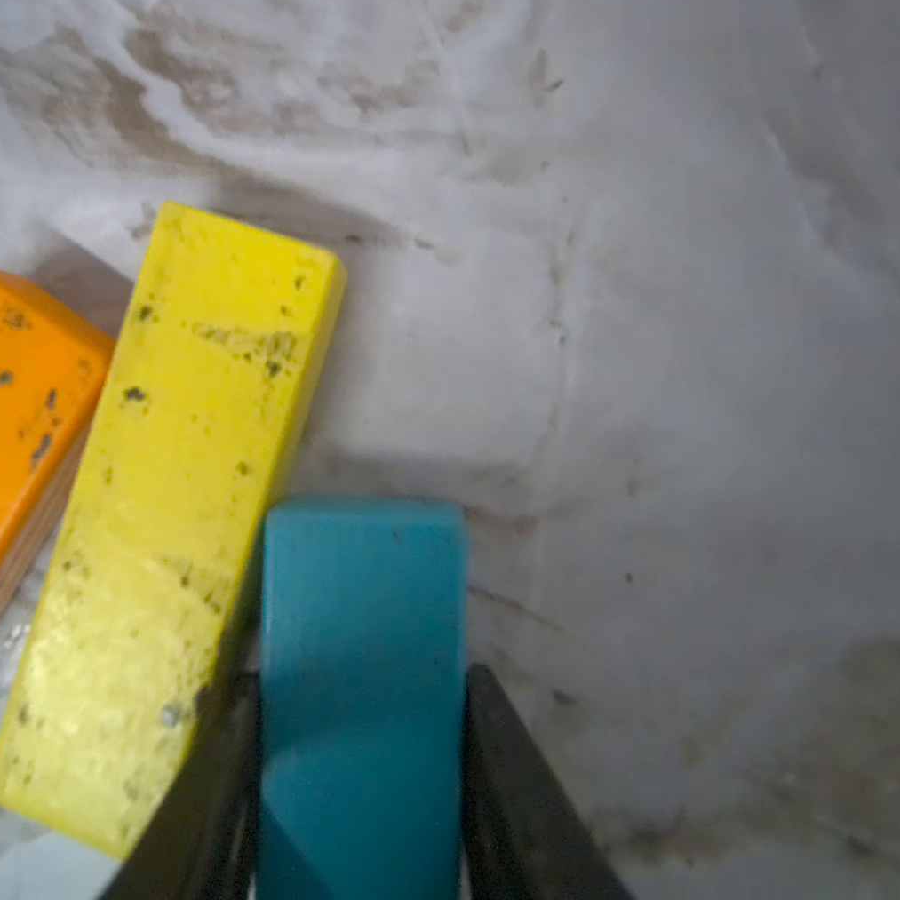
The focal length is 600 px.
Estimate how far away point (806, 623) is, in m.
0.09
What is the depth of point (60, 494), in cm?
9.9
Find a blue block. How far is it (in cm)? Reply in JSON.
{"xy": [359, 572], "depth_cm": 8.3}
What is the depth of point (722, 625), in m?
0.09
